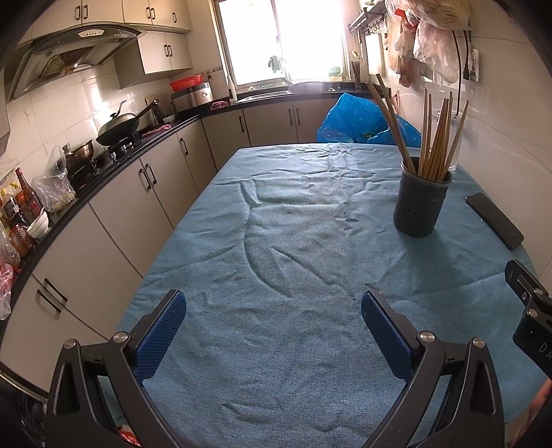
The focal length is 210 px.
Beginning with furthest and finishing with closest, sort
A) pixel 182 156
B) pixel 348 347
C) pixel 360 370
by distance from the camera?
pixel 182 156 → pixel 348 347 → pixel 360 370

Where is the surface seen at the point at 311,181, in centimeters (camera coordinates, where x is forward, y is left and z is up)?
(43.3, -7.8, 10.4)

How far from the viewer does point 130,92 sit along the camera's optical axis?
3.877ft

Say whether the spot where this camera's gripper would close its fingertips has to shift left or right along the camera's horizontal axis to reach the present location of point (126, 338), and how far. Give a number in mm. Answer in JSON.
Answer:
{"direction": "left", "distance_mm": 60}

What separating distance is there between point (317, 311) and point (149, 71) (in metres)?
1.81

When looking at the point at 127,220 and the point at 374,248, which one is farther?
the point at 127,220

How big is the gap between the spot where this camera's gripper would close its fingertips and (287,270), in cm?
14.2

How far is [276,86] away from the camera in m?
1.65

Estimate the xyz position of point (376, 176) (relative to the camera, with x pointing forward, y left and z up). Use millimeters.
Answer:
(414, -224, 117)

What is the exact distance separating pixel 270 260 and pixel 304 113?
137.2 cm

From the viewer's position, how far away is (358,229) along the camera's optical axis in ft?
1.01

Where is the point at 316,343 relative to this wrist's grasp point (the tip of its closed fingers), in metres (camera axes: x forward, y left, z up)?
(0.061, -0.043, -0.080)

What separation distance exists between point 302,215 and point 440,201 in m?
0.22

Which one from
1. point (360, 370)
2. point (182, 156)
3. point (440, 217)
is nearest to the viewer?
point (360, 370)

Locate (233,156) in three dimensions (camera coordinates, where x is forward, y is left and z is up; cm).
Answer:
(60.8, 12.4, 22.5)

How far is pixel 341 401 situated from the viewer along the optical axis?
0.14 metres

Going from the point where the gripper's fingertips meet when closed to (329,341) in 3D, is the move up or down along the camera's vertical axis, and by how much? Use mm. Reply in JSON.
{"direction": "down", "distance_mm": 79}

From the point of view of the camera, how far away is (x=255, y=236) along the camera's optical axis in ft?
1.07

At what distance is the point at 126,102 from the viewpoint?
1178mm

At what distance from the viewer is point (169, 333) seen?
0.09 metres

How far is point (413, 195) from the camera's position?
0.24 meters

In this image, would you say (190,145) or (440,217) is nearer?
(440,217)

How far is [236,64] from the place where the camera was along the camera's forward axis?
1.61 meters

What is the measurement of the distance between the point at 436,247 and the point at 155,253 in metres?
1.21

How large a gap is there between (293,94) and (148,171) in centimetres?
105.6

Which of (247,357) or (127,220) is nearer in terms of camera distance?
(247,357)

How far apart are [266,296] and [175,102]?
1725mm
